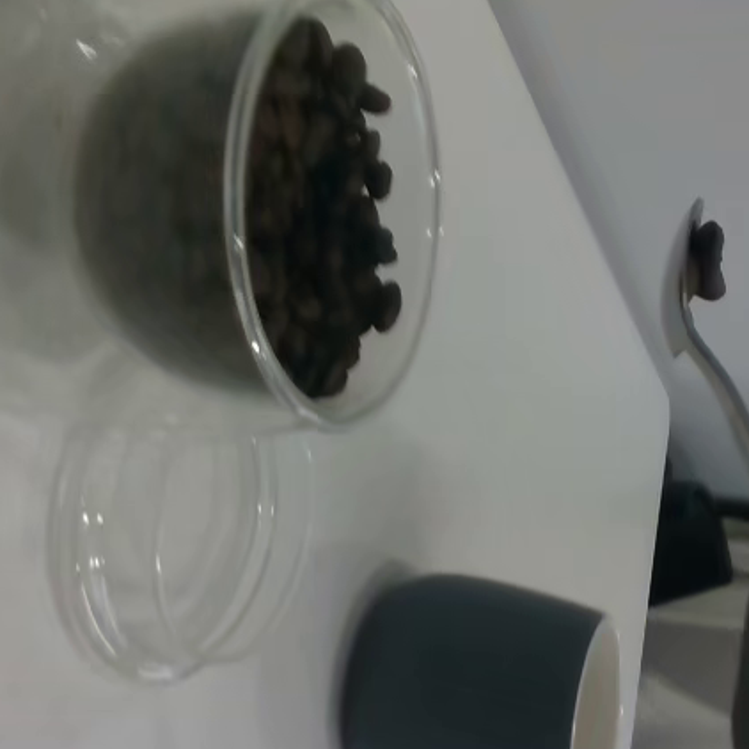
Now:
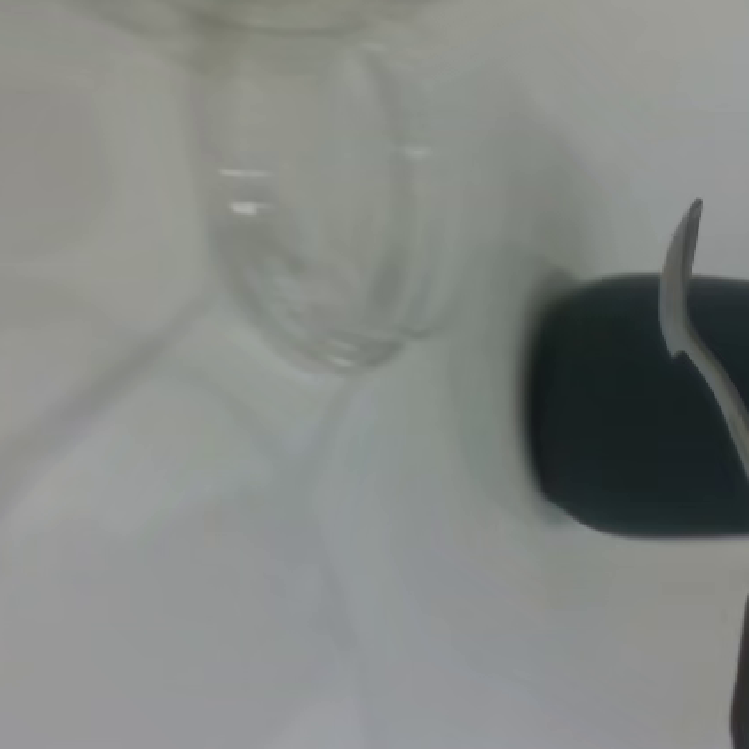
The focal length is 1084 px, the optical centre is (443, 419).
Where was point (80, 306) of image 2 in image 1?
out of view
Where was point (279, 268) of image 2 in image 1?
[93, 590]
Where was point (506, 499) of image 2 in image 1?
out of view
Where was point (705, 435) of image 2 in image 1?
[487, 740]
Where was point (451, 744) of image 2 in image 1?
out of view
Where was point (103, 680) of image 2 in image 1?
out of view
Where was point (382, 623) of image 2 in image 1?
out of view
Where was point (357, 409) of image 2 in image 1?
[153, 710]
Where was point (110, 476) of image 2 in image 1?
out of view
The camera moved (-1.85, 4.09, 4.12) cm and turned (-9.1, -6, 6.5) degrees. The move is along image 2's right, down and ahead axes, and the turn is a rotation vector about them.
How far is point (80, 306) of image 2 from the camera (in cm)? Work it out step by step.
In image 1: out of view, so can't triangulate
Depth by eye ≈ 19.6 cm
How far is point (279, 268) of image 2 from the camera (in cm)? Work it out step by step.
In image 1: (93, 590)
Lens distortion: small
Without the rotation = (93, 590) rotated by (9.1, 6, -6.5) degrees = (230, 445)
Parallax in y = 445 − 268 = 177 px
Pixels from centre = 445 − 419 = 26 px
Depth = (focal length × move down − pixels from centre × move ahead) ÷ parallax = (1084 × 4.09 − 26 × 4.12) ÷ 177 = (4433.56 − 107.12) ÷ 177 = 4326.44 ÷ 177 = 24.4 cm
